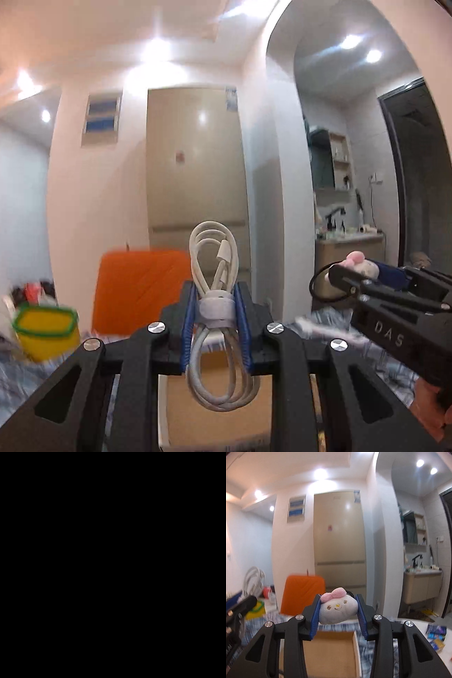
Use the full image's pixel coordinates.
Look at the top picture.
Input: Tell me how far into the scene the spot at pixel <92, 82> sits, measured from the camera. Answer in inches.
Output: 51 inches
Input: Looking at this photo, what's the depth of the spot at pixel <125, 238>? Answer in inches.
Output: 57 inches
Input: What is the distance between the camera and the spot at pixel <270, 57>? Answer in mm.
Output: 1211 millimetres
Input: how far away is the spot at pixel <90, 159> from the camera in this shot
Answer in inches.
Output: 53 inches
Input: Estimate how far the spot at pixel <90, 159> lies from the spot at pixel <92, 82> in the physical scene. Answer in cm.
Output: 79 centimetres
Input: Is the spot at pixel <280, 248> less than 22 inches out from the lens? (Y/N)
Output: N
